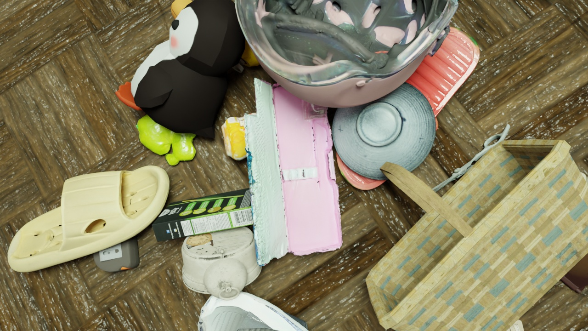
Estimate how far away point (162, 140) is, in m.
0.618
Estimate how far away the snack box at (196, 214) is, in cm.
58.0
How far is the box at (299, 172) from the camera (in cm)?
54.9
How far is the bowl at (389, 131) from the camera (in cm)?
53.9
